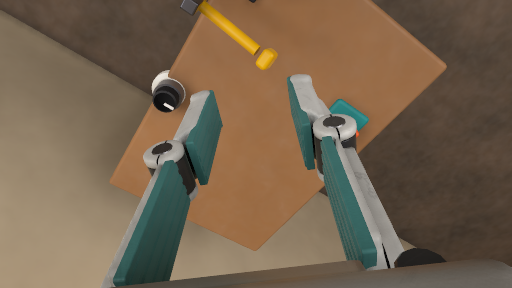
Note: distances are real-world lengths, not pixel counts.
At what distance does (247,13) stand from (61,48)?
1133mm

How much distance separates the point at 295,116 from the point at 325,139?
0.126 ft

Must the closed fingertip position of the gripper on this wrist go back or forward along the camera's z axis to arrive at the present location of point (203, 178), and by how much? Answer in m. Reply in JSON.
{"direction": "back", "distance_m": 0.027}

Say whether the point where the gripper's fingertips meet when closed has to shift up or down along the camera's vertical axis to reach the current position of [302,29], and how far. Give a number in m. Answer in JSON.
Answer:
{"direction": "up", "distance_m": 0.172}

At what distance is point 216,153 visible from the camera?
65.4cm

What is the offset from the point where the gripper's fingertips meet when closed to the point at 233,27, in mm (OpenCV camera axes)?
(-29, -142, 255)

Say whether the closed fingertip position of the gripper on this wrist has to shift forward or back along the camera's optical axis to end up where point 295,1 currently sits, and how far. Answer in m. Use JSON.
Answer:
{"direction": "forward", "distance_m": 0.324}

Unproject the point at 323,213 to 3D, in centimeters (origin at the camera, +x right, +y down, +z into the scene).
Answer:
(33.7, 34.7, 158.0)

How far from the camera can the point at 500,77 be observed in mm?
1355

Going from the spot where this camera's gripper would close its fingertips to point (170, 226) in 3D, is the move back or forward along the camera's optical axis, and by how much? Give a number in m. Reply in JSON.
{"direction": "back", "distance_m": 0.059}

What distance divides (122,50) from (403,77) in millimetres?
1159

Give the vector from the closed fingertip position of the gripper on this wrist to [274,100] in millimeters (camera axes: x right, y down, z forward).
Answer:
(36, -66, 415)

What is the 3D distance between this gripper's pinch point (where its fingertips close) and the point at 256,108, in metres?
0.428

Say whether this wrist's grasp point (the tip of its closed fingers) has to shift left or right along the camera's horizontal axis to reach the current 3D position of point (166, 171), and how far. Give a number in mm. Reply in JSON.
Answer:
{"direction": "left", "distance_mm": 32}

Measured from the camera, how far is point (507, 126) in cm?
148.1

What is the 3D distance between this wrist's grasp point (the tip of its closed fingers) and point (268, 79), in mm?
407

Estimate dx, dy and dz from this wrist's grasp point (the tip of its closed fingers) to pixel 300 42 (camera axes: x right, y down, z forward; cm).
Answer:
(7.6, -15.5, 35.7)

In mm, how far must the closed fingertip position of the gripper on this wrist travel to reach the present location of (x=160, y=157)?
62

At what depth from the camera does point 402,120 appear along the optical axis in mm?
1476

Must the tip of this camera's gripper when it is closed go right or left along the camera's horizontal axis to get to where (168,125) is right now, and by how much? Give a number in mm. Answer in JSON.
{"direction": "left", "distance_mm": 170}
